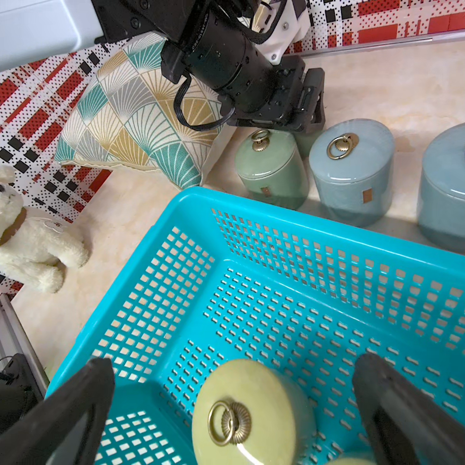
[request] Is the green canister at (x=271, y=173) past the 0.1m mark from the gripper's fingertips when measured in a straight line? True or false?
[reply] true
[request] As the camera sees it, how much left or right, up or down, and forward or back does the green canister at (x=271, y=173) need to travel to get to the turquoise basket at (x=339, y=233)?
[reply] right: 0.038m, then down: 0.063m, then back: 0.097m
